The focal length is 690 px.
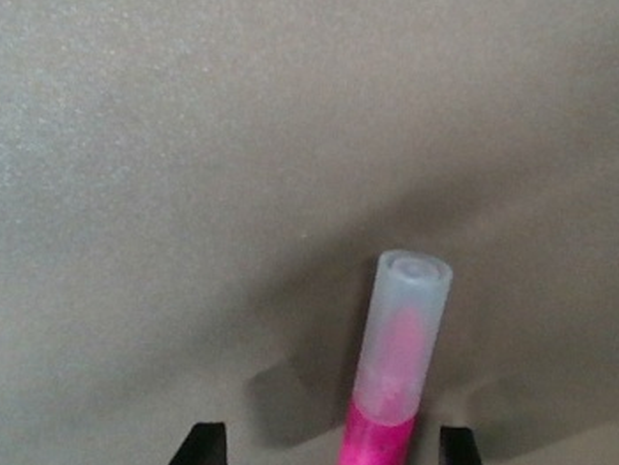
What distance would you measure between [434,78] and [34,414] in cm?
13.3

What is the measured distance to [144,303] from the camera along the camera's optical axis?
0.166 m

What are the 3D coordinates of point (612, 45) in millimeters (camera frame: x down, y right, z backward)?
(-36, 58, -125)

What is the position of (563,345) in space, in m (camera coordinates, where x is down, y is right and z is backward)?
(0.026, 0.058, -0.151)

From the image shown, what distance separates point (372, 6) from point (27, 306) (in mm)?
109

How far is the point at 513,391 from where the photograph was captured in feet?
0.516

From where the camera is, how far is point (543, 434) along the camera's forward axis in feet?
0.525

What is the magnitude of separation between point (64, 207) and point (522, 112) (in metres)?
0.102

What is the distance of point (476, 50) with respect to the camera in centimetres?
13.0

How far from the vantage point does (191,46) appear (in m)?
0.140

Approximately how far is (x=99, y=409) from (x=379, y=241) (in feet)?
0.284

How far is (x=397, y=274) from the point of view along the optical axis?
14.4 centimetres

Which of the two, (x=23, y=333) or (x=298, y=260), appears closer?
(x=298, y=260)

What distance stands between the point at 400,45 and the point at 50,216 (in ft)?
0.288

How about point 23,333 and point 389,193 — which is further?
point 23,333

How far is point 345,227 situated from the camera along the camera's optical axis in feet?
0.490

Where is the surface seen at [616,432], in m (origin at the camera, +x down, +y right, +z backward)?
(0.047, 0.073, -0.156)

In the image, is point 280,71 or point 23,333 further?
point 23,333

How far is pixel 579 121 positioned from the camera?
0.431 ft

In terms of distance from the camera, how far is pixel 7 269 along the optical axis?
169mm

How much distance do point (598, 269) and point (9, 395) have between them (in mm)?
149
